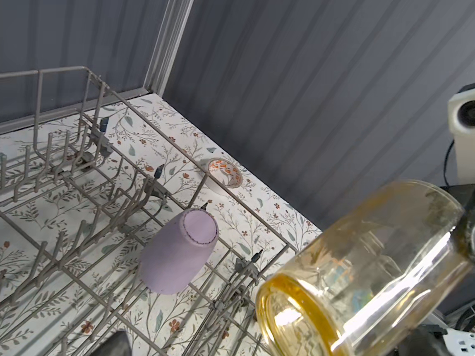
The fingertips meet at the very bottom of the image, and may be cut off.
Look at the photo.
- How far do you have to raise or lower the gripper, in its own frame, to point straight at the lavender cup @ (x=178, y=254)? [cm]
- 12.4 cm down
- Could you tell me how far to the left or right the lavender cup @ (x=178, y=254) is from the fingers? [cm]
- 10.2 cm to the left
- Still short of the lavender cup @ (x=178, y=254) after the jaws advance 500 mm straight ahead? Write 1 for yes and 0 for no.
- 0
